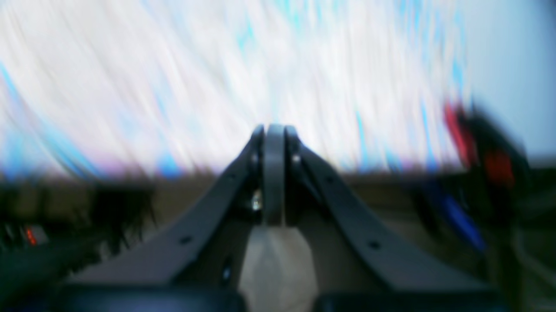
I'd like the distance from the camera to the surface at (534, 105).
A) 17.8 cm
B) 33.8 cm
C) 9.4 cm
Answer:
B) 33.8 cm
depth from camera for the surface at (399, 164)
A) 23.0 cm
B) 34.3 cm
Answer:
A) 23.0 cm
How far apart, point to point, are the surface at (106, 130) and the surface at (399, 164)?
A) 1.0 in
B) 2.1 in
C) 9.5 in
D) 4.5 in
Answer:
C) 9.5 in
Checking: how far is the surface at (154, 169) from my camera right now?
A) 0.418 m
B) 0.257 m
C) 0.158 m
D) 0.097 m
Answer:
C) 0.158 m
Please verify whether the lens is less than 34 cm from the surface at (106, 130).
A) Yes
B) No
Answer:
A) Yes
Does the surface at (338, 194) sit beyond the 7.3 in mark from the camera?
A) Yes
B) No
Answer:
B) No
